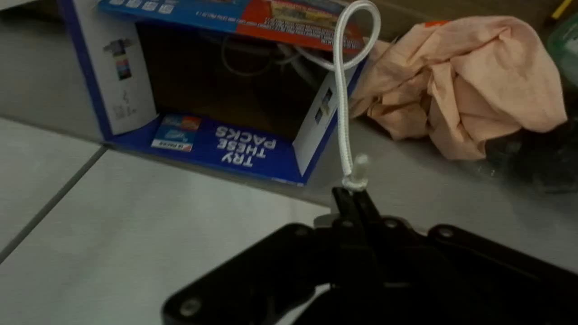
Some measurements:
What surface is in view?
It is a pale tiled floor with dark grout lines.
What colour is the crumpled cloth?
Pale peach
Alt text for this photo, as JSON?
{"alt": "A black gripper at a white cord, with an open printed box and a crumpled cloth on the floor"}
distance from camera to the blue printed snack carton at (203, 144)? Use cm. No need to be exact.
Its depth is about 39 cm.
